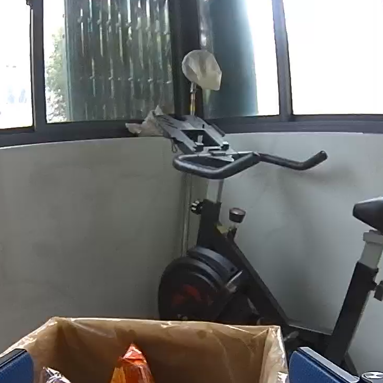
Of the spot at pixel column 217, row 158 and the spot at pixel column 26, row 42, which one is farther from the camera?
the spot at pixel column 26, row 42
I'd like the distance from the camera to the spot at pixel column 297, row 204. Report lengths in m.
1.42 m
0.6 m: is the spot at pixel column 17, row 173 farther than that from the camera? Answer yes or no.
yes
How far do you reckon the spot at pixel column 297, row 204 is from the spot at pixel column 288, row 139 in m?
0.24 m
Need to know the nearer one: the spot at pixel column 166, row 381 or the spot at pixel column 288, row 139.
the spot at pixel column 166, row 381
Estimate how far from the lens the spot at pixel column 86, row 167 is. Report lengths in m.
1.46 m
